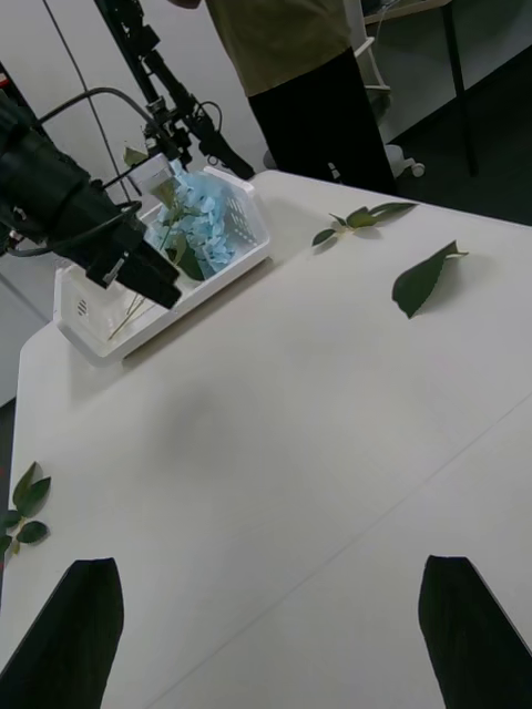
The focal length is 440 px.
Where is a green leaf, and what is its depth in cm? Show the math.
Location: (415, 286)
Edge pixels: (398, 305), (452, 241)
Span in pixels = sqrt((452 - 398)**2 + (305 - 241)**2) = 84 px
Physical span ~ 9.1 cm
Distance = focal length * physical span / span in pixels = 440 * 9.1 / 84 = 47.7 cm
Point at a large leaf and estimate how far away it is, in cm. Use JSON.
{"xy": [32, 501], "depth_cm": 56.1}
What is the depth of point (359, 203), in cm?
71.8
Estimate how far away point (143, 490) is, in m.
0.489
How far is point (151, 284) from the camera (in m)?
0.445
